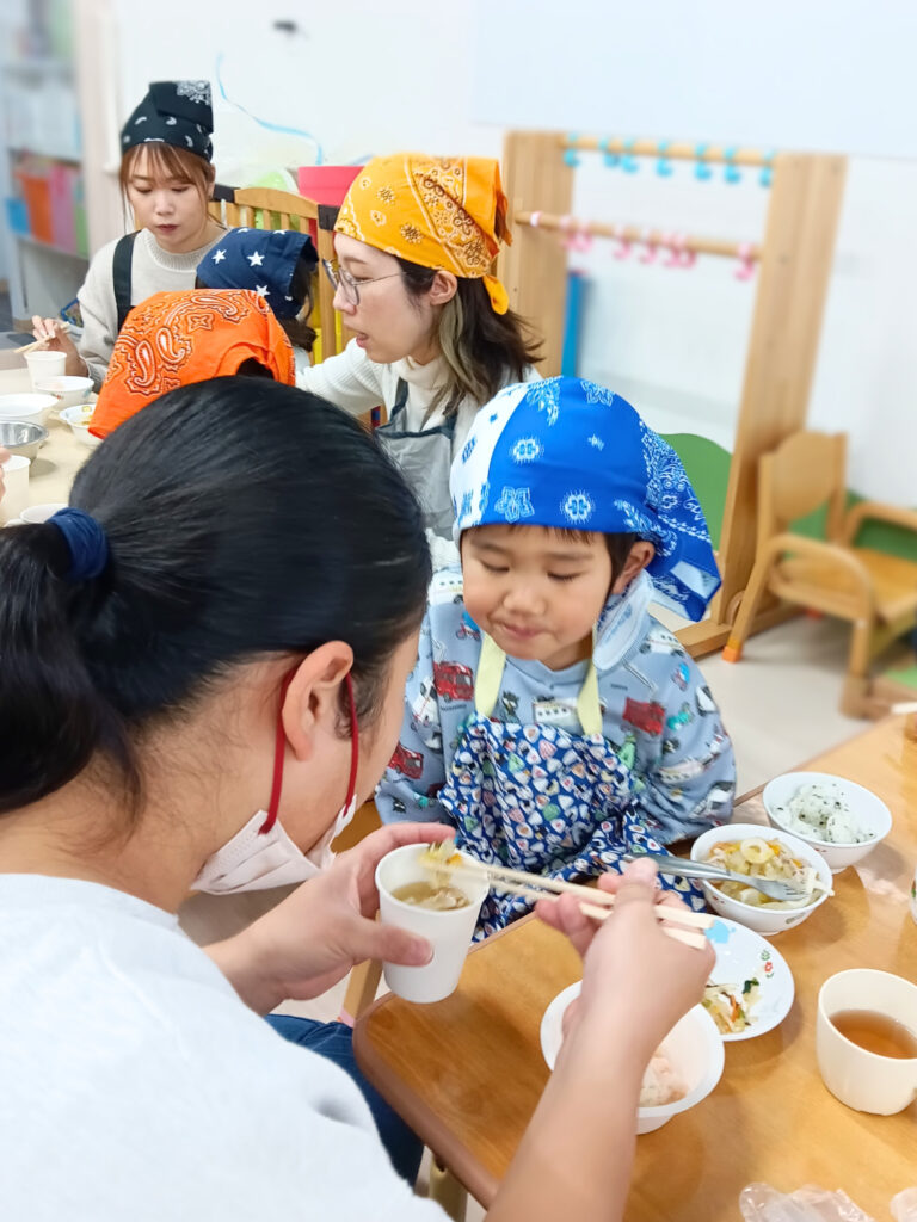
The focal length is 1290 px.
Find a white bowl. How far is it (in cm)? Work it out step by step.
Position in the image: (676, 1045)
Edge pixels: (542, 1022), (721, 1074)
Span in the image = √((721 - 542)² + (1074 - 1022)²) = 186 px
True span ≈ 10.5 cm
Distance = focal length × true span / span in the image = 1290 × 10.5 / 186 = 72.8 cm
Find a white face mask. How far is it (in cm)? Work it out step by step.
Position in the image: (270, 838)
Edge pixels: (232, 893), (356, 714)
Span in the image = √((356 - 232)² + (893 - 714)²) = 218 px
True span ≈ 12.7 cm
Distance = focal length × true span / span in the image = 1290 × 12.7 / 218 = 75.2 cm
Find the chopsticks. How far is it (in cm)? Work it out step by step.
Position in the image: (588, 900)
Edge pixels: (438, 863), (709, 926)
Span in the image = √((709 - 438)² + (926 - 863)²) = 278 px
True span ≈ 16.3 cm
Distance = focal length × true span / span in the image = 1290 × 16.3 / 278 = 75.6 cm
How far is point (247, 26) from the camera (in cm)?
57.3
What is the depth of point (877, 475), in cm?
37.9
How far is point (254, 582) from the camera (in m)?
0.63
